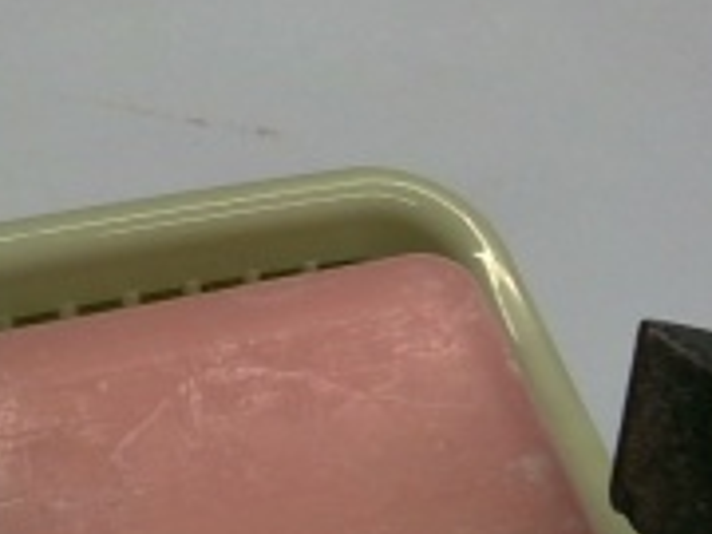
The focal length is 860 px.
1. Tell which is farther away: the pale green soap dish seen at (x=124, y=243) or the spot at pixel (x=710, y=492).
The pale green soap dish seen at (x=124, y=243).
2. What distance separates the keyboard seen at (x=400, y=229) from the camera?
Not in view.
3. Between the spot at pixel (x=710, y=235) and the spot at pixel (x=156, y=452), which is nearer the lens?
The spot at pixel (x=156, y=452).
